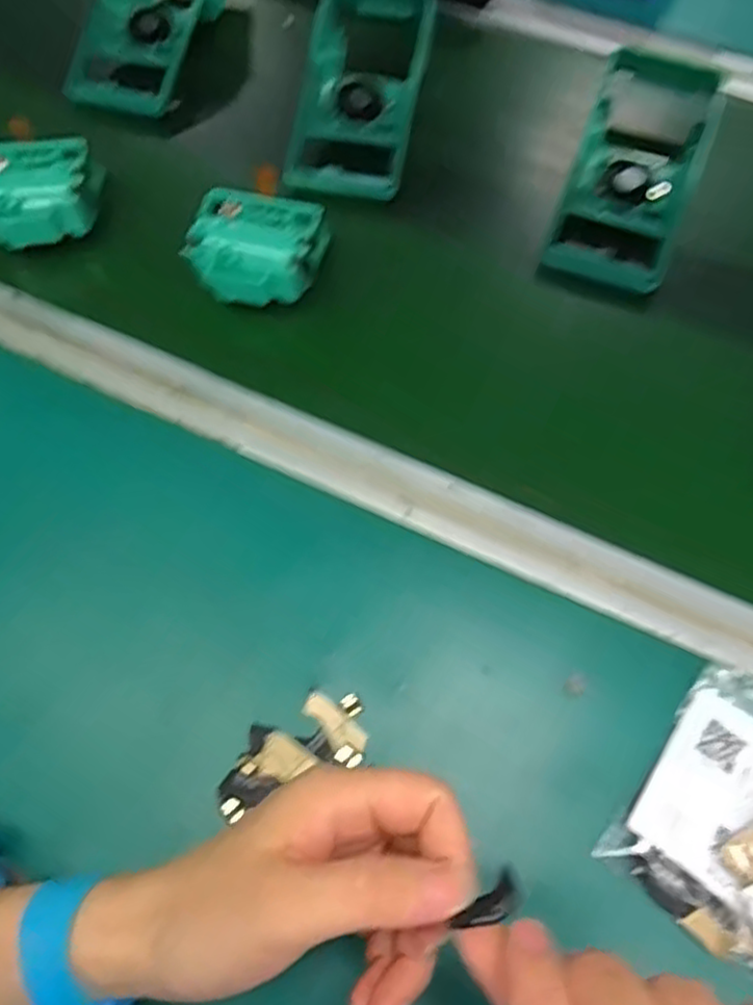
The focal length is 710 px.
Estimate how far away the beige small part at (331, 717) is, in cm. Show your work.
Opposite edges: (311, 692), (362, 752)
Real size ≈ 3.8 cm
Apparent size = sqrt((362 - 311)^2 + (752 - 692)^2) = 79 px
Distance from the camera = focal length * real size / apparent size = 710 * 3.8 / 79 = 34.2 cm
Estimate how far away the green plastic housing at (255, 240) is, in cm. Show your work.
Opposite edges: (181, 248), (327, 248)
Real size ≈ 9.2 cm
Apparent size = 327 - 181 = 146 px
Distance from the camera = focal length * real size / apparent size = 710 * 9.2 / 146 = 44.7 cm
